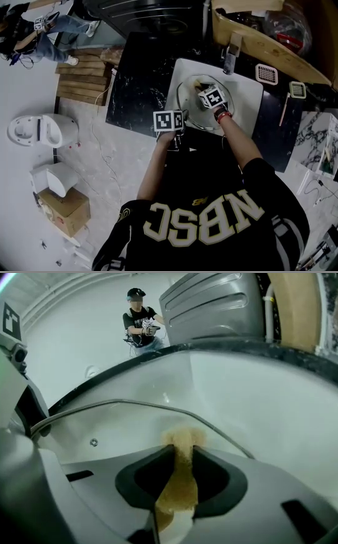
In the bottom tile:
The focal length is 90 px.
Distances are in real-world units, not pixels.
Distance, the spot at (231, 396) to the spot at (138, 408)?
Answer:
approx. 151mm
How far away from the viewer does the spot at (218, 366) sit?
Answer:
approx. 115mm
Estimate the distance from the camera to the spot at (138, 408).
Answer:
approx. 166mm
Order the spot at (174, 316) and the spot at (138, 434) by distance to the camera: which is closest?
Answer:
the spot at (138, 434)
camera to the spot at (234, 381) distance pls
Answer:
approx. 100mm
Tell me the distance from the viewpoint to the spot at (161, 390).
Answer:
approx. 172mm
Depth reading at the spot at (231, 396)?
Answer:
approx. 113mm
